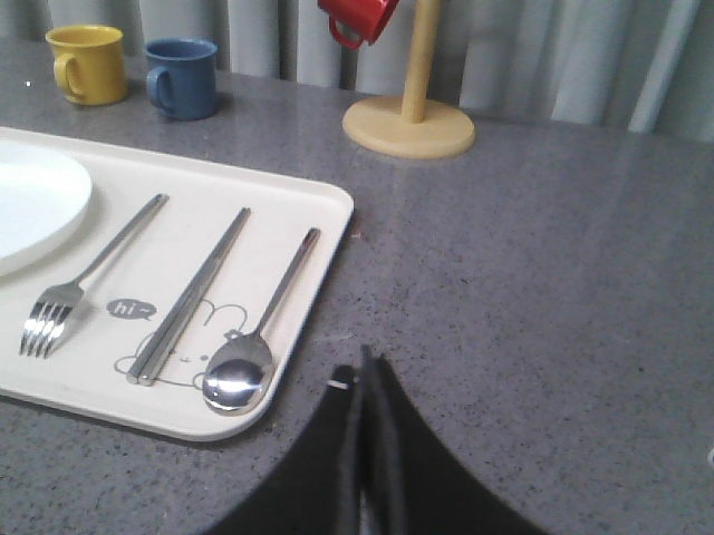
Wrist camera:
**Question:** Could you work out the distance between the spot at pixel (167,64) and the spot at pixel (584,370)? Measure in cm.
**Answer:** 47.3

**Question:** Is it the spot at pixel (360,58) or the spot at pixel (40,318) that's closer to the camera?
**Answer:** spot at pixel (40,318)

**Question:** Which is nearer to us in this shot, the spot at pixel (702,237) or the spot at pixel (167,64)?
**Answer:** spot at pixel (702,237)

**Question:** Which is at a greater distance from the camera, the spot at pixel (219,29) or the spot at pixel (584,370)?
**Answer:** spot at pixel (219,29)

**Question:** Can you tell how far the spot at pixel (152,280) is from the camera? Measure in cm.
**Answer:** 37.5

